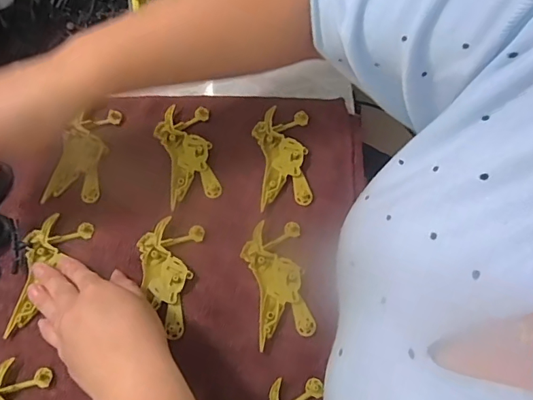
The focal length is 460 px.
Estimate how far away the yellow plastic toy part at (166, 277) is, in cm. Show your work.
Edges: (196, 225), (171, 339)
Actual size ≈ 10.2 cm
Apparent size = √((196 - 171)² + (339 - 225)²) = 117 px
Distance from the camera = focal length · actual size / apparent size = 460 · 10.2 / 117 = 40.1 cm
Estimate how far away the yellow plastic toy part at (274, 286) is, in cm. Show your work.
Edges: (287, 223), (305, 337)
Actual size ≈ 10.0 cm
Apparent size = √((305 - 287)² + (337 - 223)²) = 115 px
Distance from the camera = focal length · actual size / apparent size = 460 · 10.0 / 115 = 40.0 cm
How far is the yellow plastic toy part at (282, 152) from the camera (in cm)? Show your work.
Edges: (298, 111), (308, 205)
Actual size ≈ 9.1 cm
Apparent size = √((308 - 298)² + (205 - 111)²) = 95 px
Distance from the camera = focal length · actual size / apparent size = 460 · 9.1 / 95 = 44.1 cm
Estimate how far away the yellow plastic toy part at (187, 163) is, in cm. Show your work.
Edges: (167, 108), (182, 200)
Actual size ≈ 9.0 cm
Apparent size = √((182 - 167)² + (200 - 108)²) = 93 px
Distance from the camera = focal length · actual size / apparent size = 460 · 9.0 / 93 = 44.5 cm
